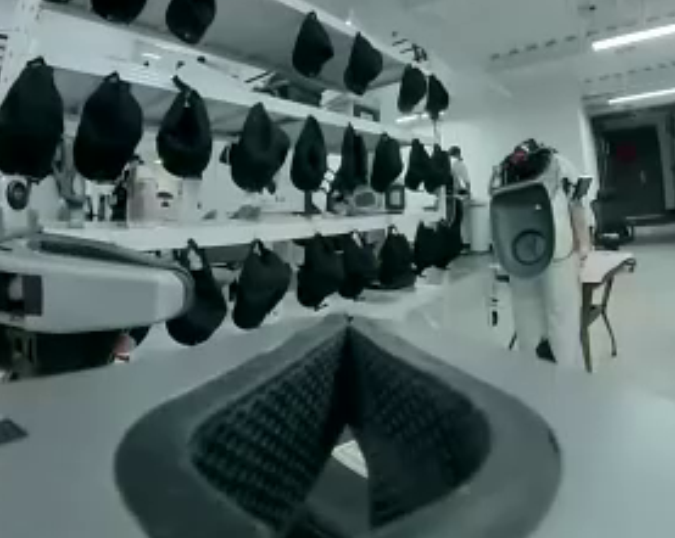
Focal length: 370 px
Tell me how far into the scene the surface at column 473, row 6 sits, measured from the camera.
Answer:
2.60m
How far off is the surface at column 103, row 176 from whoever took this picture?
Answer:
0.77m
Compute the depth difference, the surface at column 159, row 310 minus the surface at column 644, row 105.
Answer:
-3.50m
